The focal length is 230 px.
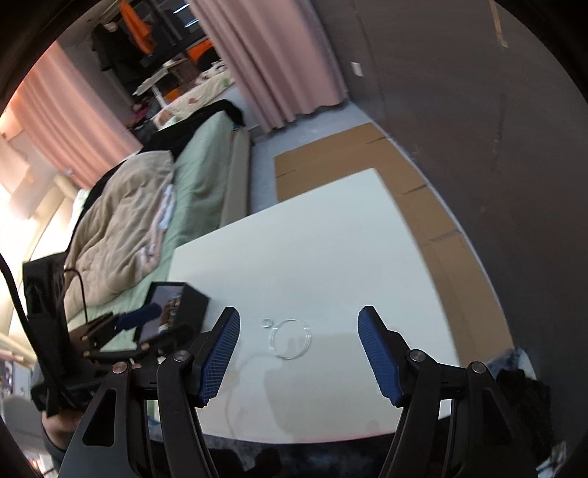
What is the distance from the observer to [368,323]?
0.105 metres

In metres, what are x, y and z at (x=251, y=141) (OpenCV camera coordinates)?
(-0.361, -0.876, 1.606)

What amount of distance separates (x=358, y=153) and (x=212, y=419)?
1223 mm

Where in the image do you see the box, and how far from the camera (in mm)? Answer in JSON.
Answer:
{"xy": [184, 305], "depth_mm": 290}

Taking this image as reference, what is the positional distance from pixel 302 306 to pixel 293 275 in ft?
0.160

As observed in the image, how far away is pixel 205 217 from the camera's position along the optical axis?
66.5 centimetres

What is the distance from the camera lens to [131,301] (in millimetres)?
443

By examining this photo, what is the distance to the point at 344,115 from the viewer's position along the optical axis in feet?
4.515

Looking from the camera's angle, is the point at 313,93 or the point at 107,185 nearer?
the point at 107,185

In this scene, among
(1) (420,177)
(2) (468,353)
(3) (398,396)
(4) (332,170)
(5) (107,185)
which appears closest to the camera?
(3) (398,396)

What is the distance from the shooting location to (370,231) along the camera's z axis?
11.42 inches

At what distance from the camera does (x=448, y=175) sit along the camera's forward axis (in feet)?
2.086

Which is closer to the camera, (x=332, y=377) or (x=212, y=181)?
(x=332, y=377)

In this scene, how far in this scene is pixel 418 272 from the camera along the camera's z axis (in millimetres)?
232

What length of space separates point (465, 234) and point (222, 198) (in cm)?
90.7

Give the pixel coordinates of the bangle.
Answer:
(290,337)

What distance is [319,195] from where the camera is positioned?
365 millimetres

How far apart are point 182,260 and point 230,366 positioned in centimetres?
25.8

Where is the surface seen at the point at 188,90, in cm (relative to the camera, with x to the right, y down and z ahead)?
(-100.3, -150.3, 151.6)
